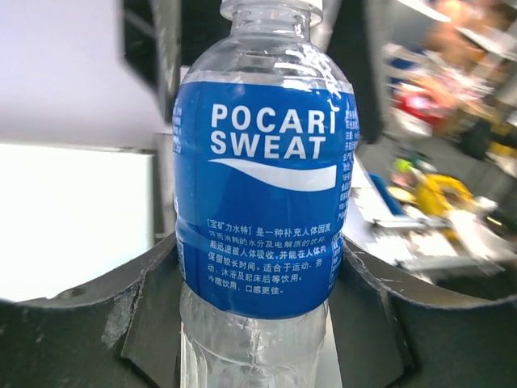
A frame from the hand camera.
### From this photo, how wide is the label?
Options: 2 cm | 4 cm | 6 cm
6 cm

